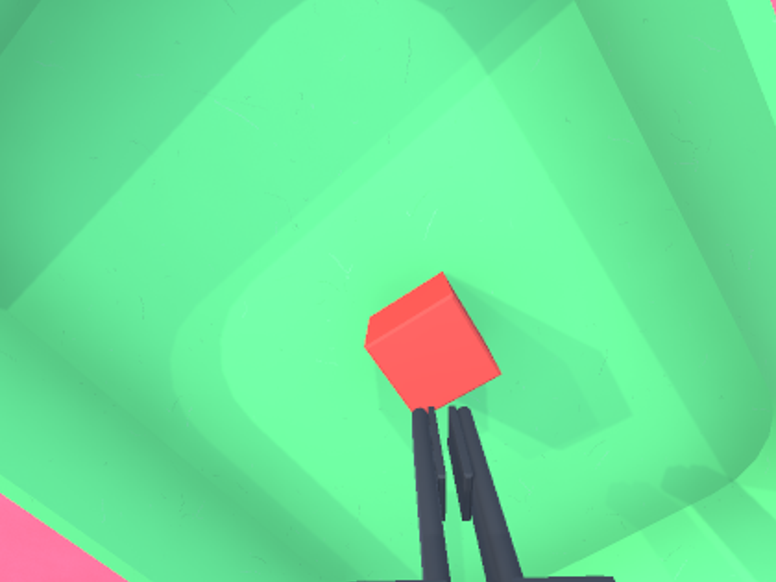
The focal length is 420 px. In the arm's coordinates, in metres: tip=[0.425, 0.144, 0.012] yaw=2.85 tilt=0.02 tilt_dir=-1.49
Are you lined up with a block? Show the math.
Block: pixel (429, 346)
Going straight down, the gripper lands at: (434, 388)
Offset right in the image ≈ -0.002 m
Offset up in the image ≈ 0.013 m
Image right, in the arm's axes = (cos(yaw), sin(yaw)) = (cos(2.85), sin(2.85)) = (-0.958, 0.287)
Image up, in the arm's axes = (-sin(yaw), cos(yaw)) = (-0.287, -0.958)
Move = offset right × image right + offset up × image up = -0.002 × (-0.958, 0.287) + 0.013 × (-0.287, -0.958) = (-0.002, -0.013) m
Target = tip + move = (0.425, 0.144) + (-0.002, -0.013) = (0.423, 0.131) m
Distance to move = √((-0.002)² + (-0.013)²) = 0.013 m
Lined up (within 0.02 m)? 0.013 < 0.02, so yes
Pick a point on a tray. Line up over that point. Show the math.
Tray: pixel (291, 161)
Going straight down, the gripper lands at: (434, 388)
Offset right in the image ≈ -0.041 m
Offset up in the image ≈ 0.063 m
Image right, in the arm's axes = (cos(yaw), sin(yaw)) = (cos(2.85), sin(2.85)) = (-0.958, 0.287)
Image up, in the arm's axes = (-sin(yaw), cos(yaw)) = (-0.287, -0.958)
Move = offset right × image right + offset up × image up = -0.041 × (-0.958, 0.287) + 0.063 × (-0.287, -0.958) = (0.021, -0.072) m
Target = tip + move = (0.425, 0.144) + (0.021, -0.072) = (0.446, 0.072) m
Distance to move = √(0.021² + (-0.072)²) = 0.075 m
Lined up before the move (within 0.02 m)? 0.075 ≥ 0.02, so no
